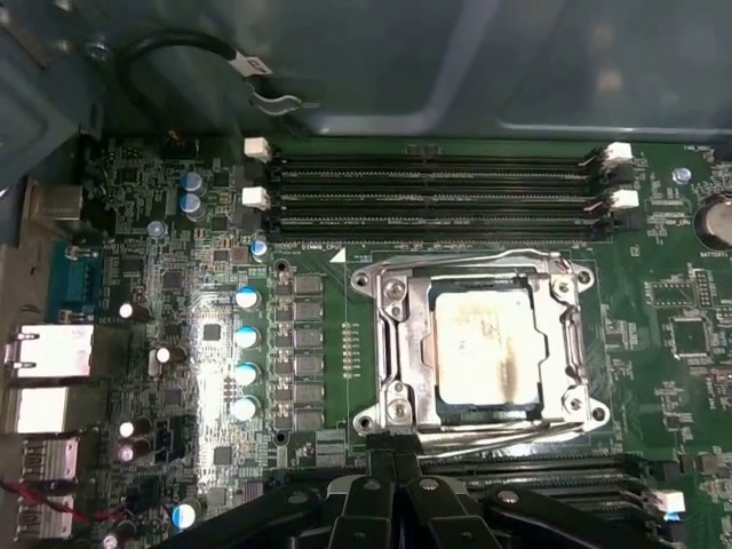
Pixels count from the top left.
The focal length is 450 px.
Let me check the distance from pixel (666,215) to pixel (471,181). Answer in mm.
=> 92
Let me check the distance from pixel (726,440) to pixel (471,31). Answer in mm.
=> 192
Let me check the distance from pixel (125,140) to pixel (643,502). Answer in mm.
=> 253
